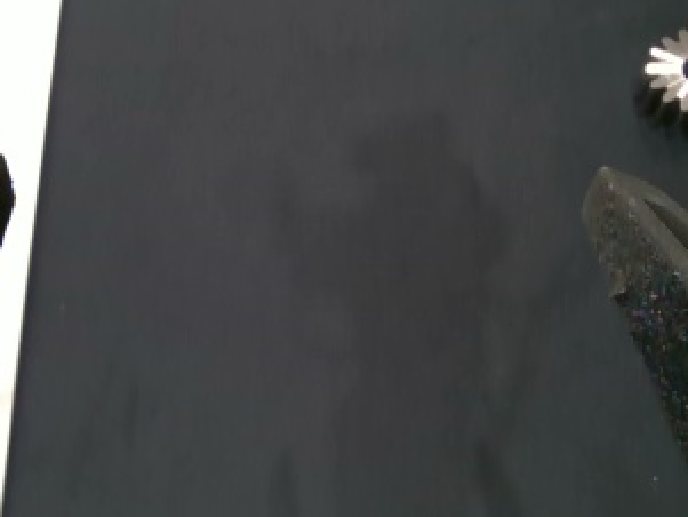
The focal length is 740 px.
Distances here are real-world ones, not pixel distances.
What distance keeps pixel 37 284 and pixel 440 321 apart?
0.251 metres

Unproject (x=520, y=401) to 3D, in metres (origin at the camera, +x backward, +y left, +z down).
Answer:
(-0.411, -0.090, 0.074)

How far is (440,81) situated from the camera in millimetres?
466

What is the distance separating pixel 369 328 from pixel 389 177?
92 mm

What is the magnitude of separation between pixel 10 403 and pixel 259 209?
196 mm

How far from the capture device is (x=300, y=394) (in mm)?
423

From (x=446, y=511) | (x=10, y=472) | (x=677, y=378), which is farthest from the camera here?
(x=10, y=472)

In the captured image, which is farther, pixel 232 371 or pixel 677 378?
pixel 232 371

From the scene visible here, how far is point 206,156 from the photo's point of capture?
0.470 meters

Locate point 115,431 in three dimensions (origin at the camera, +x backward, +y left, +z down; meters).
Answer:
(-0.428, 0.135, 0.101)

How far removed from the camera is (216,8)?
1.640 ft

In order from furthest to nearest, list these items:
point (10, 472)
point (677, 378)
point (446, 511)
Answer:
1. point (10, 472)
2. point (446, 511)
3. point (677, 378)

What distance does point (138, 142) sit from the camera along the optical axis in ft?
1.567

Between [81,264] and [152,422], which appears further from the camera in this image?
[81,264]

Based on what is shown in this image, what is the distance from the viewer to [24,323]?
0.452 metres

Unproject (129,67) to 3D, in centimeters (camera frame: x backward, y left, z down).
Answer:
(-49.5, 15.0, -13.3)

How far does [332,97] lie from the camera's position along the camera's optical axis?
47.1 centimetres

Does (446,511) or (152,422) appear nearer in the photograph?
(446,511)

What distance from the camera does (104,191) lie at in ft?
1.545

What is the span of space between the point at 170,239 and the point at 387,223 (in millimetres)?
134

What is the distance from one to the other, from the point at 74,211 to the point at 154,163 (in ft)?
0.203

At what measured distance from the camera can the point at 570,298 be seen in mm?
422

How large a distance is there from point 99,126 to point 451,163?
0.766 ft
